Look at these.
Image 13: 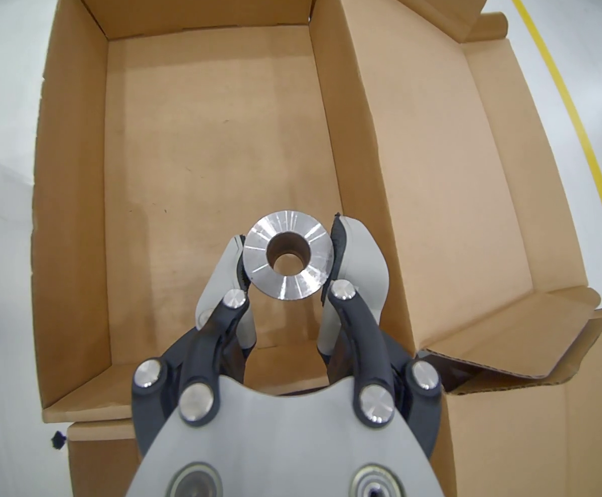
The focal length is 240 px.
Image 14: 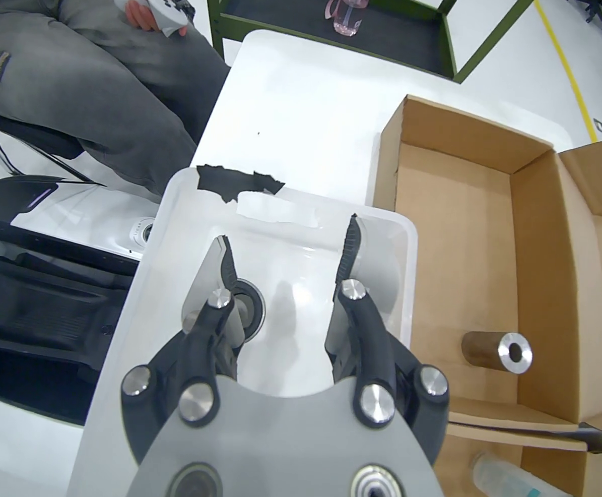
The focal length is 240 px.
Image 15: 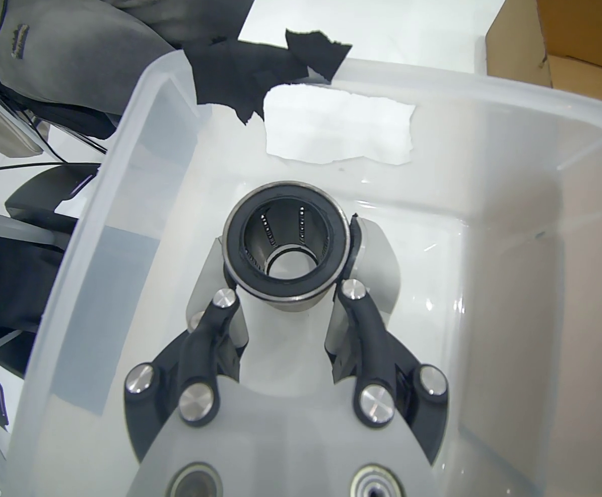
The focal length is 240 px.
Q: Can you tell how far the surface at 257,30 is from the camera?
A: From the viewpoint of this photo, the surface at 257,30 is 22.0 cm away.
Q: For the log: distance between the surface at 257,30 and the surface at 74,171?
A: Measured in 3D, the distance from the surface at 257,30 to the surface at 74,171 is 52.0 cm.
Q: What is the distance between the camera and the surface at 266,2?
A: Looking through the camera, the surface at 266,2 is about 22.8 cm away.
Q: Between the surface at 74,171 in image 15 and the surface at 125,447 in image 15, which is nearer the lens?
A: Of the surface at 125,447 in image 15 and the surface at 74,171 in image 15, the lower depth value goes to the surface at 125,447 in image 15.
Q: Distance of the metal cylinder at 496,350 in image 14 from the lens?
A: The camera's distance to the metal cylinder at 496,350 in image 14 comes out to 22.4 cm.
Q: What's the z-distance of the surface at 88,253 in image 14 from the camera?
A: The surface at 88,253 in image 14 lies at roughly 47.1 cm from the camera.
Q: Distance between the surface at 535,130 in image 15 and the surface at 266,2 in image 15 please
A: A string stretched from the surface at 535,130 in image 15 to the surface at 266,2 in image 15 would measure 28.7 cm.
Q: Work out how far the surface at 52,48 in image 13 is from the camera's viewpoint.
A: The scene depth at the surface at 52,48 in image 13 is 14.0 cm.
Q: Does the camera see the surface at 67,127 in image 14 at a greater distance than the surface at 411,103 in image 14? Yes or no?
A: Yes.
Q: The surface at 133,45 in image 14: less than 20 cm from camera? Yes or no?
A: No.
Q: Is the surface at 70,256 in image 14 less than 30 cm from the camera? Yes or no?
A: No.
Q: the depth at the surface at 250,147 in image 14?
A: Seen from the camera, the surface at 250,147 in image 14 lies at a depth of 30.1 cm.
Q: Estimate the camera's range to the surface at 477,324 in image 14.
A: The scene depth at the surface at 477,324 in image 14 is 27.5 cm.
